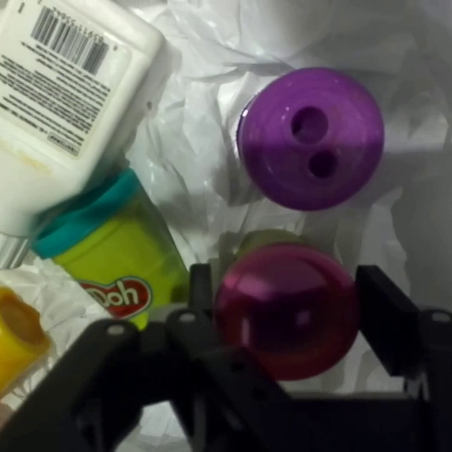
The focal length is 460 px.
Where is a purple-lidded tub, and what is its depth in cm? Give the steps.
Location: (312, 120)
Edges: (257, 186), (367, 91)
Apparent size = √((367 − 257)² + (186 − 91)²) = 145 px
Real size ≈ 4.5 cm
Depth = focal length × real size / apparent size = 460 × 4.5 / 145 = 14.3 cm
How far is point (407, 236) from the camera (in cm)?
18.8
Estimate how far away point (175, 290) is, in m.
0.188
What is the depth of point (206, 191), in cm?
19.4
